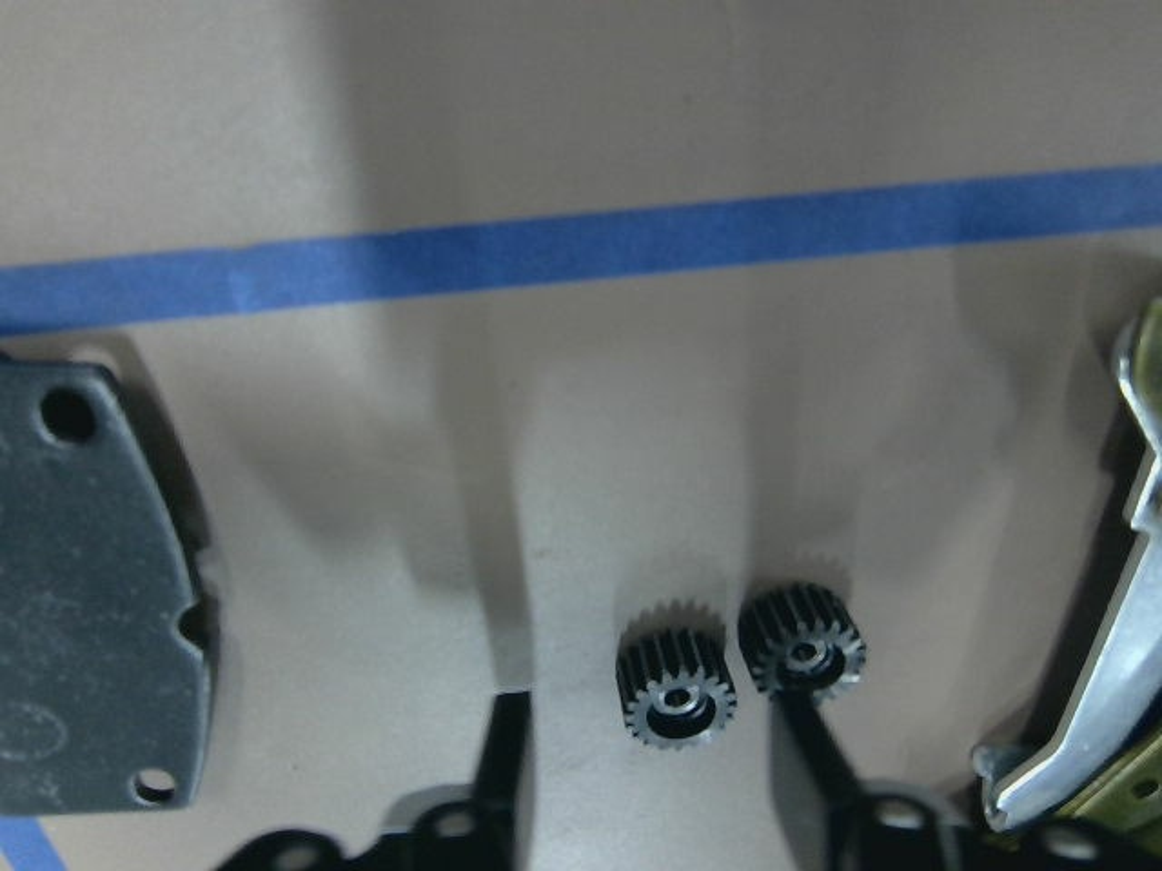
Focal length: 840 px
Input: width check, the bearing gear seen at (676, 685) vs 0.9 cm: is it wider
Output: yep
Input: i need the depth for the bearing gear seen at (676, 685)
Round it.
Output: around 15 cm
